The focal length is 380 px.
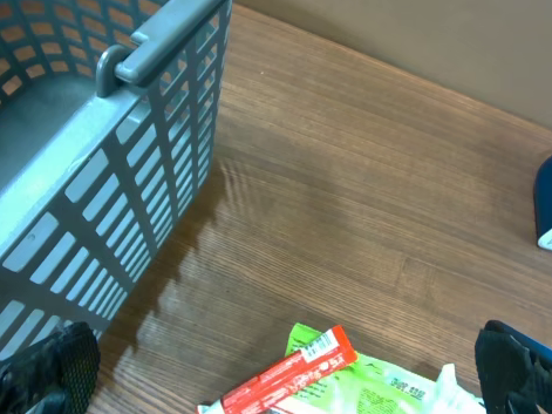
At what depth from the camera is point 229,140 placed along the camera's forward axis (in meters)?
0.472

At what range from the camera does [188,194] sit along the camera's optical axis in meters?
0.363

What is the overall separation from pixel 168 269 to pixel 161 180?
15.3 cm

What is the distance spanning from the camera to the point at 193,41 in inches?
8.33

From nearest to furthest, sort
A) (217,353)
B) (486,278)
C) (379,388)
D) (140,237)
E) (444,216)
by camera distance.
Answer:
(140,237) < (379,388) < (217,353) < (486,278) < (444,216)

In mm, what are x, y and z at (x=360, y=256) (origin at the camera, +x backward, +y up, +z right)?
(-423, -55, 95)

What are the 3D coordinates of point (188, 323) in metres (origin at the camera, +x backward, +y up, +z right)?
(-0.376, -0.114, -0.086)

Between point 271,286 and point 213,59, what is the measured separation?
0.770ft

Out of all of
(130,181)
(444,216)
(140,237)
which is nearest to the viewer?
(130,181)

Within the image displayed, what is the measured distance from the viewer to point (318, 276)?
40.9 cm

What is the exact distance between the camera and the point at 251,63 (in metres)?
0.530

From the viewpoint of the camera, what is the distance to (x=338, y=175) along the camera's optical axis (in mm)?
466

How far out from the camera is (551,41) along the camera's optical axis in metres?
0.442

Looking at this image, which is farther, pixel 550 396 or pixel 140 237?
pixel 140 237

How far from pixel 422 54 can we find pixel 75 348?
566 millimetres

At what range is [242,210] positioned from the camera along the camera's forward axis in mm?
433

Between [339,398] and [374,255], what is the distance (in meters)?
0.159

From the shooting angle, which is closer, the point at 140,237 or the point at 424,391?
the point at 140,237

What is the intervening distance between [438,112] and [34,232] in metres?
0.514

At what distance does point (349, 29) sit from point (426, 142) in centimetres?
19.9

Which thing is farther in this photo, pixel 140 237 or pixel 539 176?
pixel 539 176

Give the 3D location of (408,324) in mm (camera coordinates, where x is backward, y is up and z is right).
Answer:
(-396, -124, 140)

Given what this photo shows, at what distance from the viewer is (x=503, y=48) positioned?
0.474 metres
